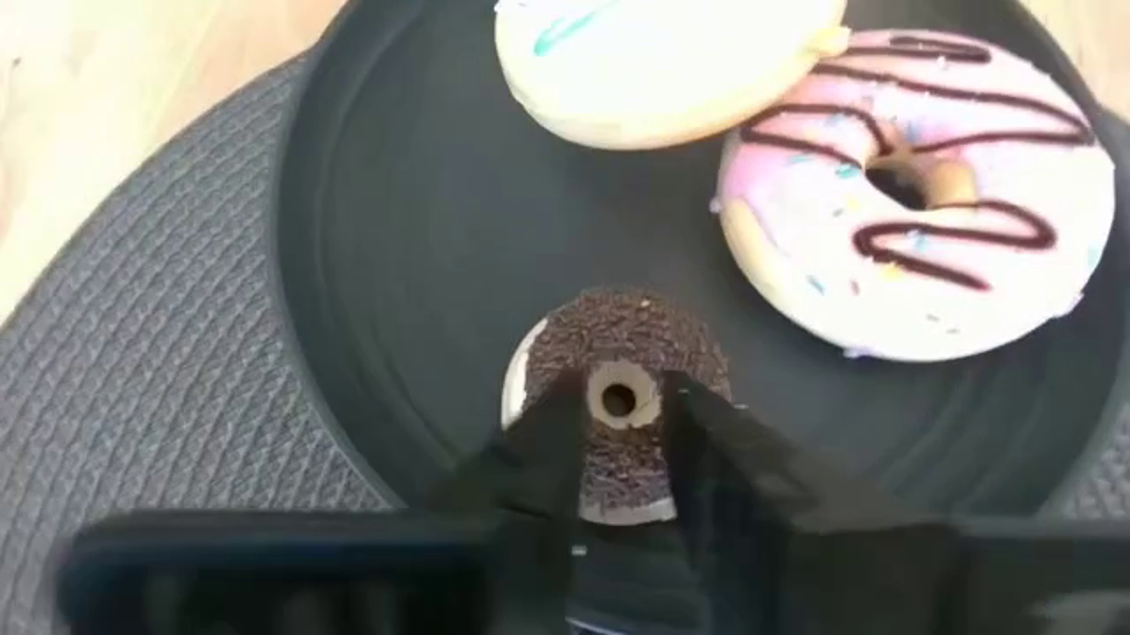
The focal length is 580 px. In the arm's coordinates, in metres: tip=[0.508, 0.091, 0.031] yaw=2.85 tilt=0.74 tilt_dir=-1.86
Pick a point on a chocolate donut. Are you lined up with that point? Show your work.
Chocolate donut: pixel (618, 397)
Where the gripper would land if lowered vertically: (620, 415)
Error right in the picture ≈ 0.000 m
Error up in the picture ≈ 0.003 m
Picture right, in the arm's axes = (cos(yaw), sin(yaw)) = (cos(2.85), sin(2.85)) = (-0.958, 0.287)
Picture up, in the arm's axes = (-sin(yaw), cos(yaw)) = (-0.287, -0.958)
Move = error right * picture right + error up * picture up = 0.000 * (-0.958, 0.287) + 0.003 * (-0.287, -0.958) = (-0.001, -0.003) m
Goal = tip + move = (0.508, 0.091) + (-0.001, -0.003) = (0.507, 0.088) m
Length of the move = sqrt((-0.001)^2 + (-0.003)^2) = 0.003 m
Lined up (within 0.02 m)? 0.003 < 0.02, so yes
